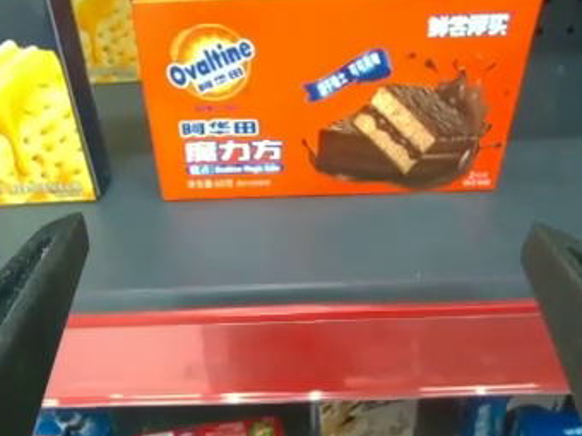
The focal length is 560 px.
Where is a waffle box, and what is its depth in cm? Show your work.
Position in the image: (341, 94)
Edge pixels: (145, 89), (521, 77)
Span in the image = sqrt((521 - 145)^2 + (89 - 77)^2) = 376 px
Real span: about 16.8 cm
Distance = focal length * real span / span in the image = 560 * 16.8 / 376 = 25.0 cm
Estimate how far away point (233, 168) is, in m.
0.275
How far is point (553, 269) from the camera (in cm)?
11.3
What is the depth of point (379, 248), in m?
0.250
